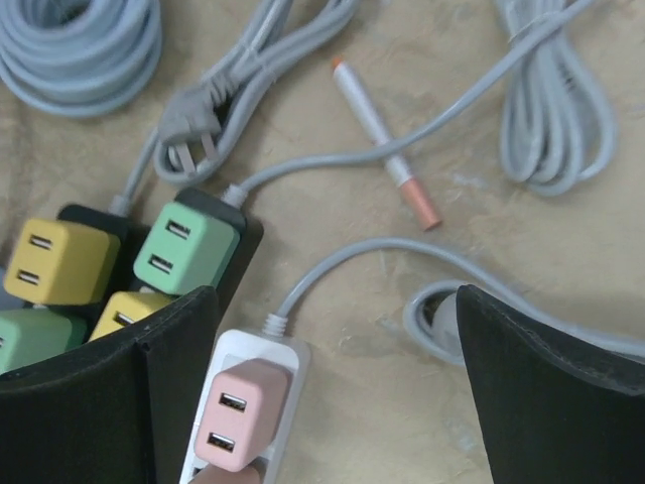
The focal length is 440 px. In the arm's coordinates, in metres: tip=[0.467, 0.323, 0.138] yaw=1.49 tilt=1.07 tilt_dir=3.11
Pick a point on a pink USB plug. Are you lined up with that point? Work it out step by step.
Pink USB plug: at (242, 412)
Spot straight below the gripper: (358, 307)
Offset right in the picture ≈ -0.047 m
Offset up in the picture ≈ -0.048 m
Picture right, in the arm's axes = (cos(yaw), sin(yaw)) = (cos(1.49), sin(1.49)) = (0.081, 0.997)
Picture up, in the arm's axes = (-sin(yaw), cos(yaw)) = (-0.997, 0.081)
Move = offset right × picture right + offset up × picture up = -0.047 × (0.081, 0.997) + (-0.048) × (-0.997, 0.081) = (0.044, -0.051) m
Goal = tip + move = (0.467, 0.323) + (0.044, -0.051) = (0.511, 0.272) m
Distance to move = √(0.044² + (-0.051)²) = 0.067 m
Lined up (within 0.02 m)? 0.067 ≥ 0.02, so no
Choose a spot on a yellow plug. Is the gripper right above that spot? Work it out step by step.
Yellow plug: at (63, 256)
Spot straight below the gripper: (358, 307)
Offset right in the picture ≈ -0.140 m
Offset up in the picture ≈ 0.023 m
Picture right, in the arm's axes = (cos(yaw), sin(yaw)) = (cos(1.49), sin(1.49)) = (0.081, 0.997)
Picture up, in the arm's axes = (-sin(yaw), cos(yaw)) = (-0.997, 0.081)
Move = offset right × picture right + offset up × picture up = -0.140 × (0.081, 0.997) + 0.023 × (-0.997, 0.081) = (-0.034, -0.138) m
Goal = tip + move = (0.467, 0.323) + (-0.034, -0.138) = (0.433, 0.185) m
Distance to move = √((-0.034)² + (-0.138)²) = 0.142 m
Lined up (within 0.02 m)? 0.142 ≥ 0.02, so no
